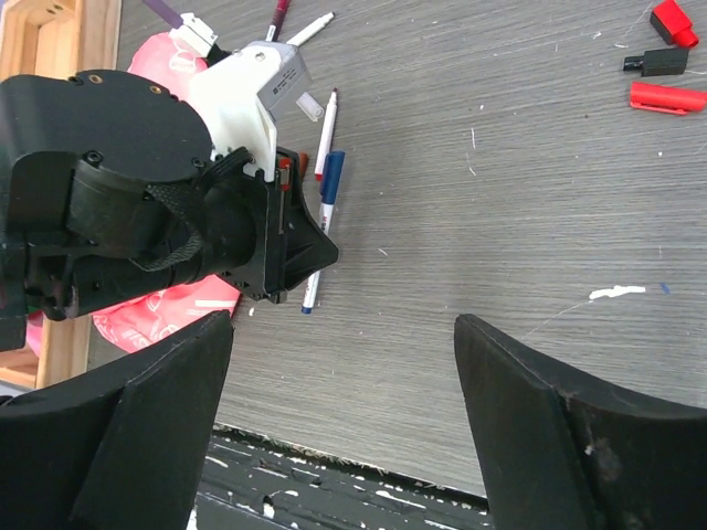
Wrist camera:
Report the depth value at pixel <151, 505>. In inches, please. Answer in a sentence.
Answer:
The depth of pixel <151, 505> is 3.6 inches.
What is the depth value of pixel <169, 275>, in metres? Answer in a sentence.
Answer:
Pixel <169, 275> appears at a camera distance of 0.229 metres.
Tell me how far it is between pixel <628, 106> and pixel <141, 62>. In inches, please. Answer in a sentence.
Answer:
In the real scene, pixel <628, 106> and pixel <141, 62> are separated by 19.2 inches, point to point.
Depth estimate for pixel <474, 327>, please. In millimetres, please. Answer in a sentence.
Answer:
Seen from the camera, pixel <474, 327> lies at a depth of 128 millimetres.
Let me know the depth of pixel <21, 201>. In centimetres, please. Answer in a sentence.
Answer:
Looking through the camera, pixel <21, 201> is about 15.0 centimetres away.
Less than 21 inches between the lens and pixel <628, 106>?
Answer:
yes
